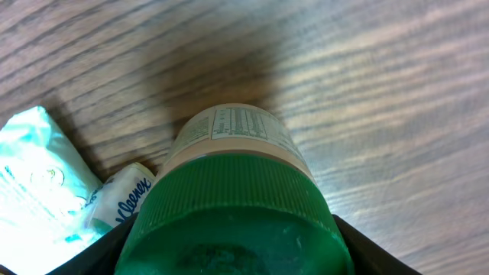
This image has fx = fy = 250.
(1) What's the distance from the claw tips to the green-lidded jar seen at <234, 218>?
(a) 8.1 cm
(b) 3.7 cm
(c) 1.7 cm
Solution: b
